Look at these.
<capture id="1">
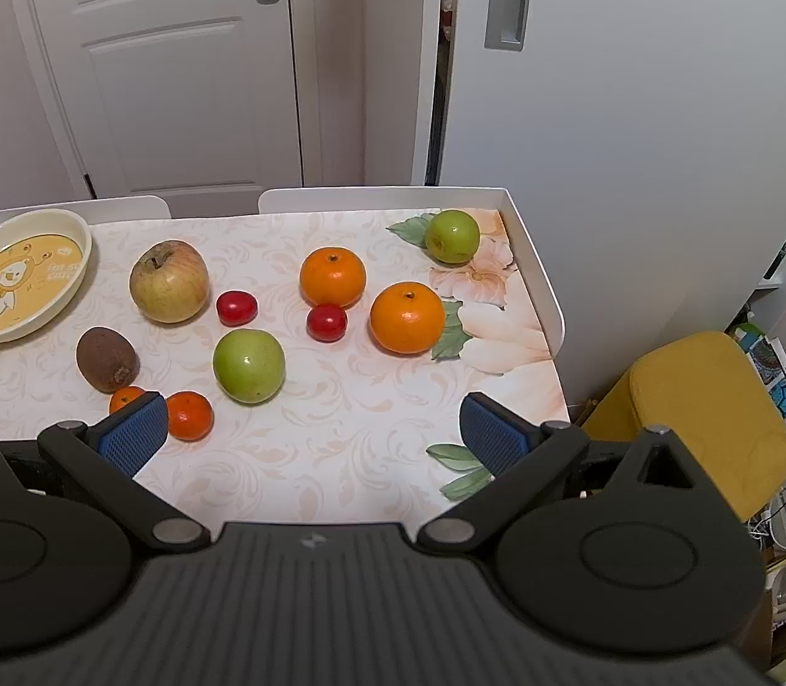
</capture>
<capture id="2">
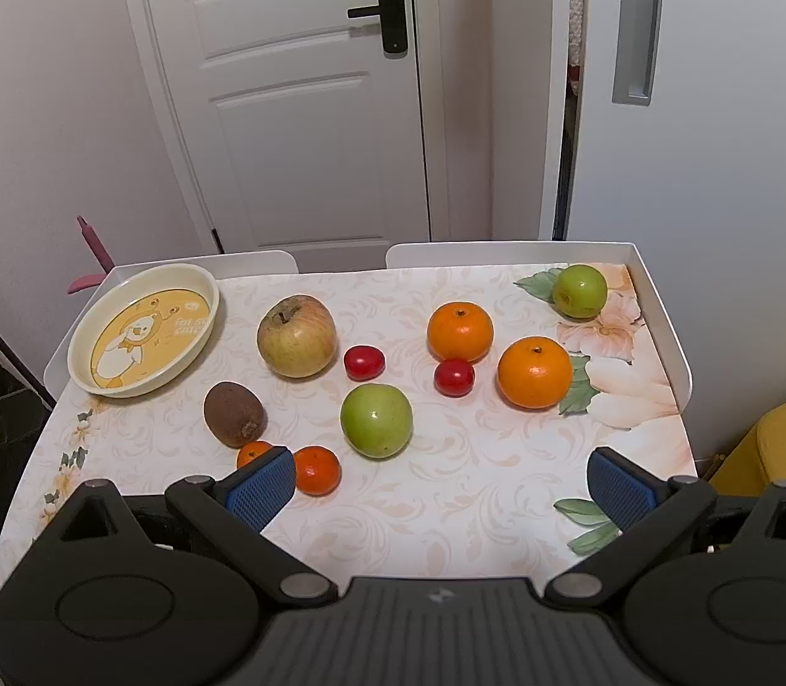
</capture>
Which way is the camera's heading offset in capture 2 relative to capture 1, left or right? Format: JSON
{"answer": "left"}
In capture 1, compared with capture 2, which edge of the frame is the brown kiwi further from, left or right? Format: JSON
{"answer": "right"}
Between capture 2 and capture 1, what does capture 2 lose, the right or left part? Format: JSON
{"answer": "right"}
